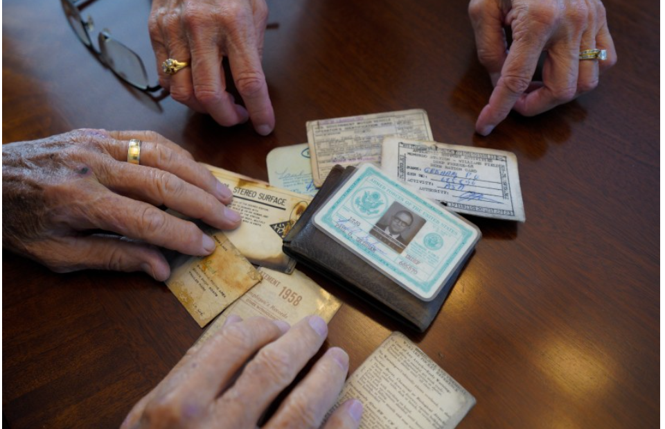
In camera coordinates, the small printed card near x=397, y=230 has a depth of 316 millimetres.
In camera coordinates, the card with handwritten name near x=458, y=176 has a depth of 344 millimetres.
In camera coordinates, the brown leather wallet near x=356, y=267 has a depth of 304 millimetres.
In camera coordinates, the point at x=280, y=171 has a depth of 358 millimetres.
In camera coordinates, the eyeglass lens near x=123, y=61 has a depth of 393 millimetres.
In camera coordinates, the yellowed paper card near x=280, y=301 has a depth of 310 millimetres.
